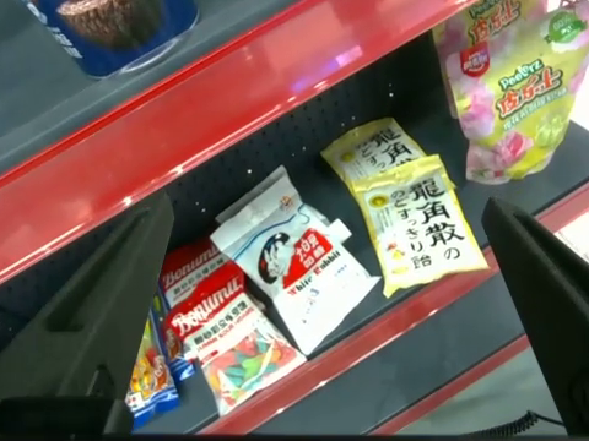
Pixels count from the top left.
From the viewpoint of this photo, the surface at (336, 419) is 32.8 inches away.
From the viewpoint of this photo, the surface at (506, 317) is 33.0 inches away.
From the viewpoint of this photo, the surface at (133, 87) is 7.2 inches away.
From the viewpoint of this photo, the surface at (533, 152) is 21.2 inches away.
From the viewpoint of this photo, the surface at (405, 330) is 21.6 inches away.
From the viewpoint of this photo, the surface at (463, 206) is 22.5 inches away.
